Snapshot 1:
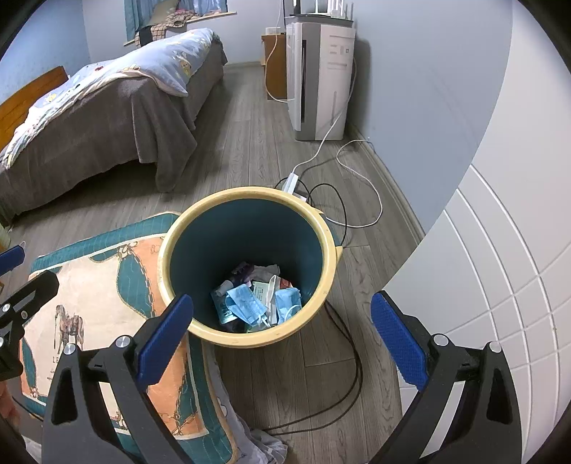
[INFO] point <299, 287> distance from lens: 48.2 centimeters
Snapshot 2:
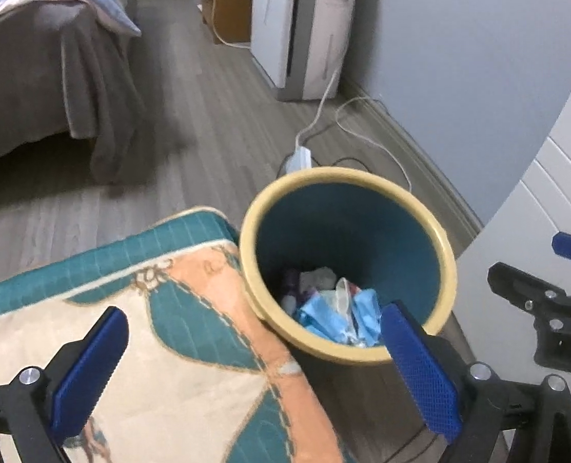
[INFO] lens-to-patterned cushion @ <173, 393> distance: 25.2 centimeters
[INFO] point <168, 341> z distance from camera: 28.0 centimeters
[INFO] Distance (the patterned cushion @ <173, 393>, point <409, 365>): 24.0 centimeters
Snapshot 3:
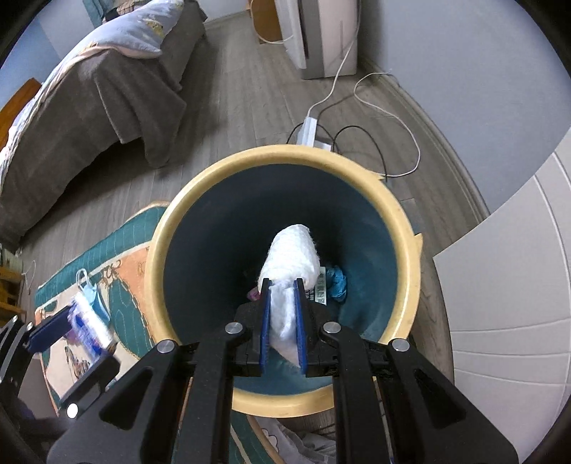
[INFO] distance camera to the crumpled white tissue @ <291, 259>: 13.8 centimeters
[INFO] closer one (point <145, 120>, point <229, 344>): point <229, 344>
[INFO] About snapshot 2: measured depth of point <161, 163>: 76.6 centimeters
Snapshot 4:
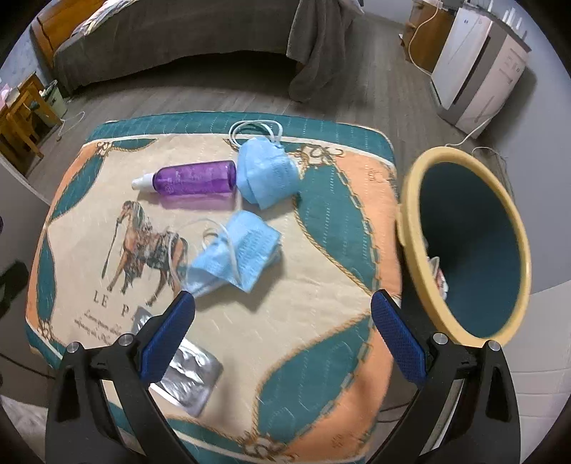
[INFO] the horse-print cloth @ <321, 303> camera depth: 17.3 centimeters
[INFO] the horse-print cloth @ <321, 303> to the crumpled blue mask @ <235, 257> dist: 7.9 centimeters
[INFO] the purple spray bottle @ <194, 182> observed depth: 19.4 centimeters
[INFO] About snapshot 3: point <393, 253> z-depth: 17.8 centimeters
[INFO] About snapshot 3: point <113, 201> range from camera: 62.0 centimeters
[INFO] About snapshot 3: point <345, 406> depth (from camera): 4.3 centimeters
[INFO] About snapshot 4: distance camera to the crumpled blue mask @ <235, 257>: 16.2 centimeters
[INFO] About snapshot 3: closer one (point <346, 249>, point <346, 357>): point <346, 357>
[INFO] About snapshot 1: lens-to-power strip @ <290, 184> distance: 68.0 centimeters
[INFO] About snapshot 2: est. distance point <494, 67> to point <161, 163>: 84.4 centimeters
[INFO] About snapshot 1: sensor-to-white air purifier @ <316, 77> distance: 73.3 centimeters
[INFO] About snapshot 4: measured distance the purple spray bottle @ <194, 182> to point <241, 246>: 8.4 centimeters
